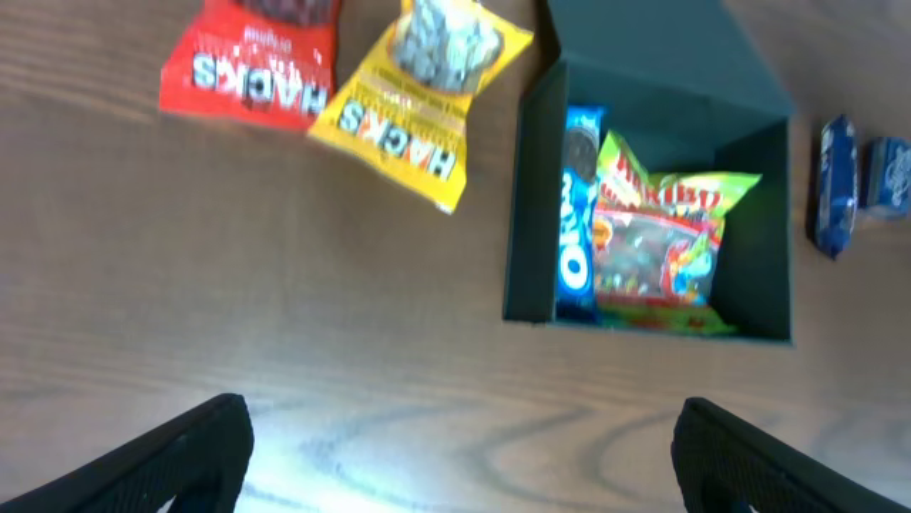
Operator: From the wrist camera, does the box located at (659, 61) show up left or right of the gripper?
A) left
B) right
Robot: B
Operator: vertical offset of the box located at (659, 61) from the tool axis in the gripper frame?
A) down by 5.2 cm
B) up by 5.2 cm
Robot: B
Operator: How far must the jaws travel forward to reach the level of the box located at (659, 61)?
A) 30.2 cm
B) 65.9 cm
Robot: A
